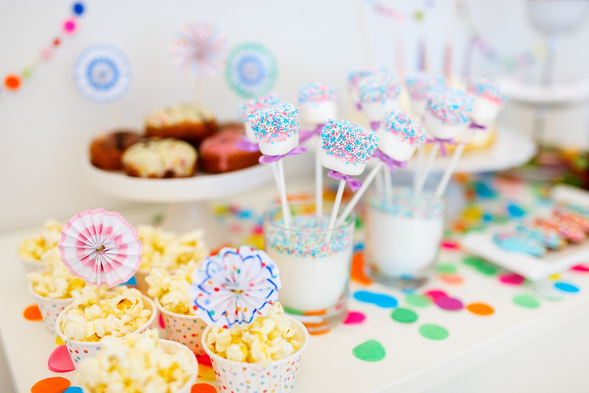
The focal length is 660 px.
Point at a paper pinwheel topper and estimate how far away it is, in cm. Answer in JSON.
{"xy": [101, 247], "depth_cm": 44.8}
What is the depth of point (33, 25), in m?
0.642
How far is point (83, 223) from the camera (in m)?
0.445
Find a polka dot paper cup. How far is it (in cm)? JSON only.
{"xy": [95, 347], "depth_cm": 43.4}
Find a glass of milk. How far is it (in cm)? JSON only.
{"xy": [311, 263], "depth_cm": 49.8}
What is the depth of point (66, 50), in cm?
66.6
